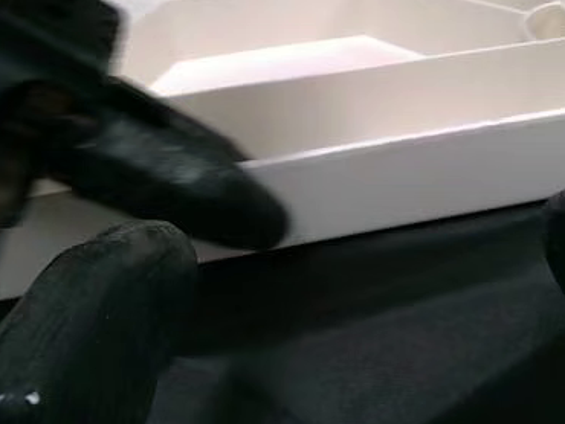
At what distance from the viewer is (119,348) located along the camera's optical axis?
0.246 ft

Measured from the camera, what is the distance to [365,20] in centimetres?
29.8

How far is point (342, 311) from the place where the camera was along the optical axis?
0.159 m

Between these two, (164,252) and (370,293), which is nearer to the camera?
(164,252)

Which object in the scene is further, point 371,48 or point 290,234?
point 371,48

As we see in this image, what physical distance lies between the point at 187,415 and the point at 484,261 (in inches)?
3.46

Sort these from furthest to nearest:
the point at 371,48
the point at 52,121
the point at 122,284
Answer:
the point at 371,48 > the point at 52,121 > the point at 122,284

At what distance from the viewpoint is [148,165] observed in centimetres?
13.4

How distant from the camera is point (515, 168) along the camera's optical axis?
17.2 cm

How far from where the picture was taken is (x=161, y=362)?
0.283 feet

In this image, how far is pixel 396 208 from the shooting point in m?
0.174

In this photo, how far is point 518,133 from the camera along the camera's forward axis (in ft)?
0.539

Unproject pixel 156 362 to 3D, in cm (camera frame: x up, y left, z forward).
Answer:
(-2.0, 1.7, 8.5)

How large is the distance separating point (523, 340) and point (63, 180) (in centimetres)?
11.2

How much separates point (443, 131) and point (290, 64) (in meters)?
0.135

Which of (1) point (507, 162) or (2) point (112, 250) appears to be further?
(1) point (507, 162)

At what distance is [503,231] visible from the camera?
0.177 meters

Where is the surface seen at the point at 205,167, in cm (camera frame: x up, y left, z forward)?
(1.0, 1.7, 13.6)

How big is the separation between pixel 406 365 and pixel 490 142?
0.211 feet

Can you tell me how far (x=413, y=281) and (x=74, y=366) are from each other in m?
0.114

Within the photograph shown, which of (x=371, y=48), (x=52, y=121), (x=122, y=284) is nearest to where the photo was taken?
(x=122, y=284)

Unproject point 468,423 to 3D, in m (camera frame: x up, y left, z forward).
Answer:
(-0.045, -0.040, 0.132)

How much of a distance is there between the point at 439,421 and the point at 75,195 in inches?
3.73
